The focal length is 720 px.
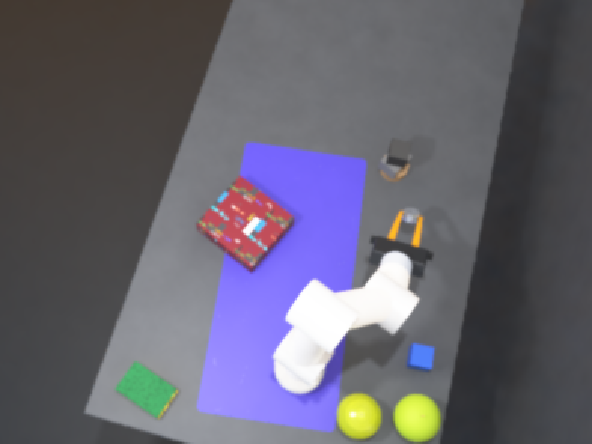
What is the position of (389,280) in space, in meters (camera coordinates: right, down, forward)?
(0.142, 0.089, 1.100)

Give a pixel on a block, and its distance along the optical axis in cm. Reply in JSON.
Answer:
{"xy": [421, 357], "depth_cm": 132.2}

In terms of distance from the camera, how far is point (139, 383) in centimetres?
129.8

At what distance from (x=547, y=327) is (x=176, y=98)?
1.627m

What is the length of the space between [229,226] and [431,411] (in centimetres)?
49.9

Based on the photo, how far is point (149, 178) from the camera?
7.970ft

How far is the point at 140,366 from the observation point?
4.291ft

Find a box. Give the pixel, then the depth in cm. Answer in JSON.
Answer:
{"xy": [246, 223], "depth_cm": 138.5}

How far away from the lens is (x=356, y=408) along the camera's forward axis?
4.121 ft

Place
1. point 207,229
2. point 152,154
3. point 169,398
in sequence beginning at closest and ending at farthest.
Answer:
point 169,398
point 207,229
point 152,154

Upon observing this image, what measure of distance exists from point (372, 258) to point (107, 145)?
4.945 feet

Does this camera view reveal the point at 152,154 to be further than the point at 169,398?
Yes

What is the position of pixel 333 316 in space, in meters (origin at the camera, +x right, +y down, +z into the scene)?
(0.050, 0.125, 0.953)

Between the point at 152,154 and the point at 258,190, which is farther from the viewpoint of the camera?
the point at 152,154

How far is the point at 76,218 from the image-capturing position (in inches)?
93.33

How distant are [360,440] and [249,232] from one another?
43.3cm

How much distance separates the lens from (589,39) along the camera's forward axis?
5.006ft

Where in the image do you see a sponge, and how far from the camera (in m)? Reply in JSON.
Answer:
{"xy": [146, 390], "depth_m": 1.294}

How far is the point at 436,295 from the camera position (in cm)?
140.2

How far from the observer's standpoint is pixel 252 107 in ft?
4.986
